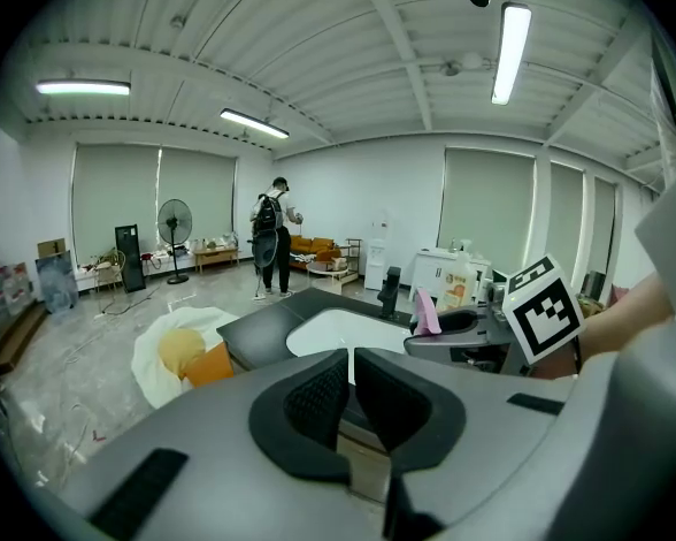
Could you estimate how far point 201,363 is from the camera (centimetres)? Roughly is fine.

71cm

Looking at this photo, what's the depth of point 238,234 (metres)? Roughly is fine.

3.79m

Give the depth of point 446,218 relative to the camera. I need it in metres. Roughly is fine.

2.48m

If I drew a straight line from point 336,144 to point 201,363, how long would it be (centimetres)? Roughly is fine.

378cm

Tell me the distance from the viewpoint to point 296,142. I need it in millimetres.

3325mm

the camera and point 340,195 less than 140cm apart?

no

